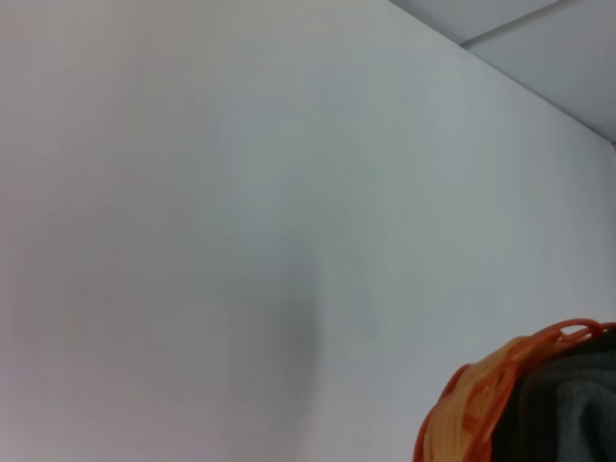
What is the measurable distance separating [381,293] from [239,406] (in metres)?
0.128

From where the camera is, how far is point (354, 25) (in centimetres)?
40.3

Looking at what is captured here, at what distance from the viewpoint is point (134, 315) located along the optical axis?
0.276 meters

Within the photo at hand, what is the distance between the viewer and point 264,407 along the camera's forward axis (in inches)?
12.47

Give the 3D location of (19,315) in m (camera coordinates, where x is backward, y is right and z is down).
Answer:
(-0.243, -0.118, 0.032)

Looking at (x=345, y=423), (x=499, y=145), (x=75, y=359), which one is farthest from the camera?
(x=499, y=145)

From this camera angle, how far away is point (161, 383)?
0.280m

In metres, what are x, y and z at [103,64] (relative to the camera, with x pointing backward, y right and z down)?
(-0.281, -0.096, -0.081)

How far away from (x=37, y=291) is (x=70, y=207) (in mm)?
39

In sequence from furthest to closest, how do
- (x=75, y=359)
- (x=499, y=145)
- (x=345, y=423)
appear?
1. (x=499, y=145)
2. (x=345, y=423)
3. (x=75, y=359)

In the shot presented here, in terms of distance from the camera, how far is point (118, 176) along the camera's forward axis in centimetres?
27.9

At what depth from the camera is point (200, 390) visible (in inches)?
11.54

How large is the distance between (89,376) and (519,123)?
0.432m

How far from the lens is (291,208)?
34.5 centimetres

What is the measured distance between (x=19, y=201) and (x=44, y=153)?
0.024m

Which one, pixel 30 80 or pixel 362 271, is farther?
pixel 362 271

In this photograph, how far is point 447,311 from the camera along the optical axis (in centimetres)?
43.3

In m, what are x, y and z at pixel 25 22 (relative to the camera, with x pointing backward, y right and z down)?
(-0.259, -0.122, -0.094)

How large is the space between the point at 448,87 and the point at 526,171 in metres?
0.124

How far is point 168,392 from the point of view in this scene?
0.926ft

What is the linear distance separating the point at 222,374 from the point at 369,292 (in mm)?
120

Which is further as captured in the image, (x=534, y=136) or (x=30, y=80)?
(x=534, y=136)

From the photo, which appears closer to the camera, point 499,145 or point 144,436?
point 144,436
